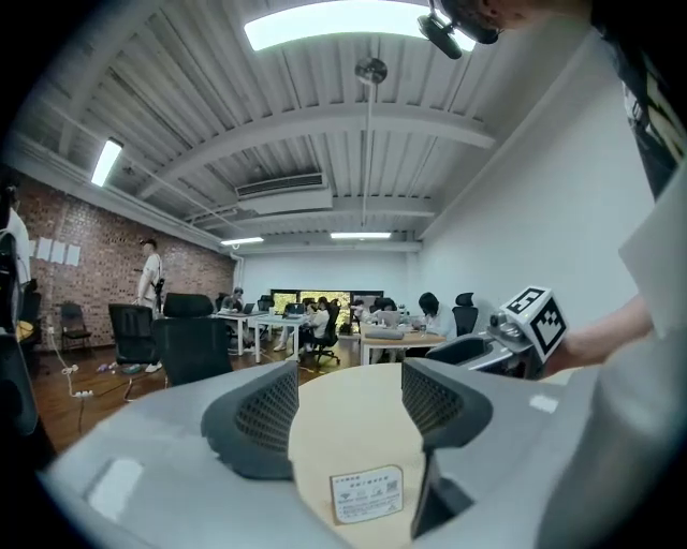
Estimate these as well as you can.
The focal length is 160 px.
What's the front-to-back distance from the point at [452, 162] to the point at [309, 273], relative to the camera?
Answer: By about 2.77 m.
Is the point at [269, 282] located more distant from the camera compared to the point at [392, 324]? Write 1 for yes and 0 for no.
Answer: 1
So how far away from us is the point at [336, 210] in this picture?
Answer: Roughly 2.64 m.
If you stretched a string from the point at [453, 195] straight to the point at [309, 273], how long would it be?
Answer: Around 3.73 m.
